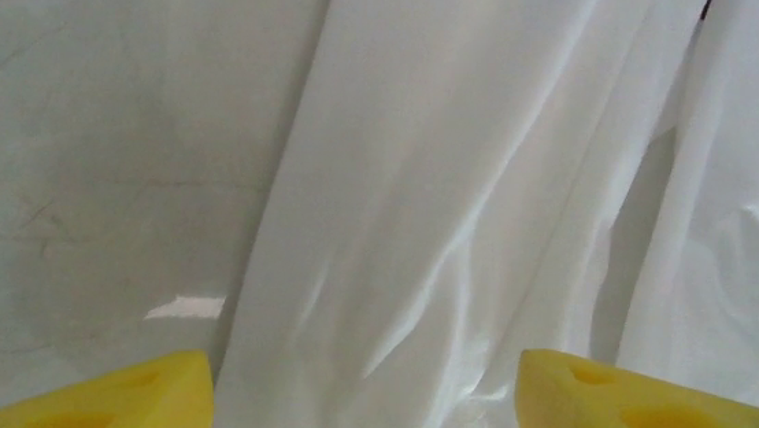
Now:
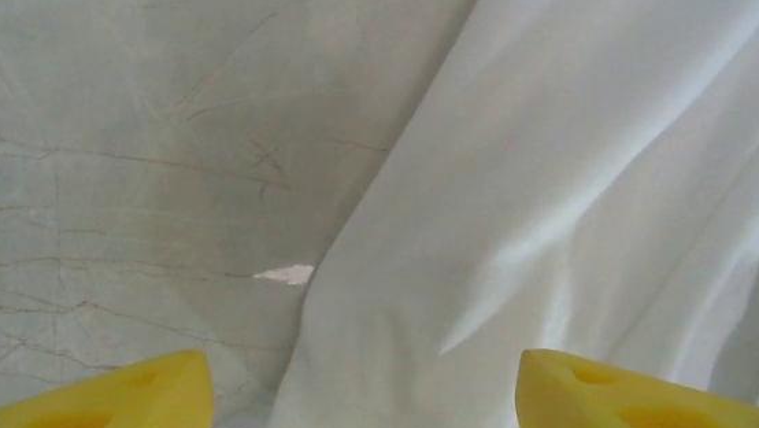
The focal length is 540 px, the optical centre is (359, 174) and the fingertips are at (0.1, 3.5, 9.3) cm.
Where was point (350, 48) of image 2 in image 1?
[122, 81]
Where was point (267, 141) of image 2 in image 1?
[39, 195]
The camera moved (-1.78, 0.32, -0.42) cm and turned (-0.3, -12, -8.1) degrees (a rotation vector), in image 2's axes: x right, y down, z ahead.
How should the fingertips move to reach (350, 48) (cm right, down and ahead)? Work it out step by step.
In image 1: (122, 81)
Lens distortion: small
Corrected for the turn = (122, 81) rotated by (0.3, 12, 8.1) degrees = (261, 61)
Shift in x = 261 - 350 = -89 px
Pixels from centre = 261 - 359 = -98 px
Depth = (focal length * move right - pixels from centre * move ahead) / shift = (540 * (-1.78) - (-98) * (-0.42)) / (-89) = (-961.2 - 41.16) / (-89) = -1002.36 / (-89) = 11.3 cm
Right of the camera = (x - centre x) * depth / focal length = (350 - 359) * 11.3 / 540 = -0.2 cm
Down from the camera = (y - centre y) * depth / focal length = (48 - 174) * 11.3 / 540 = -2.6 cm
From the fingertips = (right, down, depth) - fingertips = (-0.2, -2.6, 11.3) - (0.1, 3.5, 9.3) = (-0.3, -6.1, 2.0) cm
If I closed now, would that point be between the fingertips? no
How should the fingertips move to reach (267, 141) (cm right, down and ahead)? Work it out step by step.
In image 1: (39, 195)
Lens distortion: small
Corrected for the turn = (39, 195) rotated by (0.3, 12, 8.1) degrees = (177, 157)
Shift in x = 177 - 267 = -90 px
Pixels from centre = 177 - 359 = -182 px
Depth = (focal length * move right - pixels from centre * move ahead) / shift = (540 * (-1.78) - (-182) * (-0.42)) / (-90) = (-961.2 - 76.44) / (-90) = -1037.64 / (-90) = 11.5 cm
Right of the camera = (x - centre x) * depth / focal length = (267 - 359) * 11.5 / 540 = -2.0 cm
Down from the camera = (y - centre y) * depth / focal length = (141 - 174) * 11.5 / 540 = -0.7 cm
From the fingertips = (right, down, depth) - fingertips = (-2.0, -0.7, 11.5) - (0.1, 3.5, 9.3) = (-2.1, -4.2, 2.2) cm
If I closed now, would that point be between the fingertips? no
